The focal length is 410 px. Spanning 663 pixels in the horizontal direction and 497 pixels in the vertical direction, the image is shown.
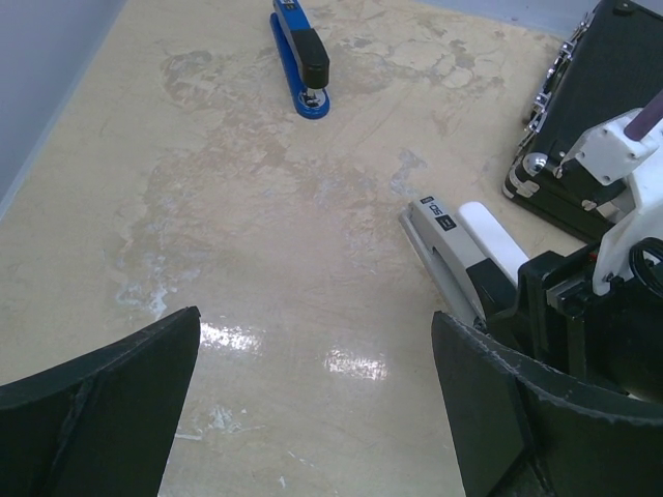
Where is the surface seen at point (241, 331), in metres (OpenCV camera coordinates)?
(-0.080, 0.067, 0.336)

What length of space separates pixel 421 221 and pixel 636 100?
0.266 meters

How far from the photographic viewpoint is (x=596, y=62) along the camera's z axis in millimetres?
423

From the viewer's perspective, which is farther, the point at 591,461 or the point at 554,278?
the point at 554,278

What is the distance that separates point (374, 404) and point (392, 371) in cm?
3.1

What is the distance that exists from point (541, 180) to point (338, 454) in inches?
11.69

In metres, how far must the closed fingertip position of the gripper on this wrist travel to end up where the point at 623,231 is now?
0.149

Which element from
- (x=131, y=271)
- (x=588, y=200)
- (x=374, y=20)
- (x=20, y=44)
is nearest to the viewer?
(x=588, y=200)

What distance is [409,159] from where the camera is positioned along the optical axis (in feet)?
1.382

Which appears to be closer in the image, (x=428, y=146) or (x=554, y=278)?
(x=554, y=278)

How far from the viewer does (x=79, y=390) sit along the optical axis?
7.7 cm

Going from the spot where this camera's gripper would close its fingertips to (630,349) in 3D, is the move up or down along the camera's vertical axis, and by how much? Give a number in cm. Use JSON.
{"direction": "down", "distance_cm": 2.1}

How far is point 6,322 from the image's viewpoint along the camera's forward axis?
0.317 metres

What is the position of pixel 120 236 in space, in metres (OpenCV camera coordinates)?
(-0.192, -0.013, 0.354)

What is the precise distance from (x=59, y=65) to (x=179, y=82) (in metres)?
0.130

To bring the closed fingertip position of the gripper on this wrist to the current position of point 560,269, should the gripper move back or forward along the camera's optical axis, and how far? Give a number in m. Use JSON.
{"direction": "forward", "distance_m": 0.052}

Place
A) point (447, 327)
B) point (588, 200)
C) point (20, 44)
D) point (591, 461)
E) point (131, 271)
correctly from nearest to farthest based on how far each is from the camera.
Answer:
point (591, 461)
point (447, 327)
point (588, 200)
point (131, 271)
point (20, 44)

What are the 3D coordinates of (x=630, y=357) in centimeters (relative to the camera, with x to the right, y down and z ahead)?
(13.6, 4.9, 18.6)

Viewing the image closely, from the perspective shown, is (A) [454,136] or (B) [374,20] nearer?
(A) [454,136]

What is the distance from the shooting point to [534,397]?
0.076 metres

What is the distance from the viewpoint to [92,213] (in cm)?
35.9

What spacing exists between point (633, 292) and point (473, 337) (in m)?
0.134

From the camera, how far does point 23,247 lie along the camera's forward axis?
1.118 ft

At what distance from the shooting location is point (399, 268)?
0.374 metres

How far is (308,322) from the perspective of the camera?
1.134ft

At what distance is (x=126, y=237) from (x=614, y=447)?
0.377 metres

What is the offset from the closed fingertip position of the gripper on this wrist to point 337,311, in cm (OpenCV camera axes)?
(0.7, 2.7, 20.4)
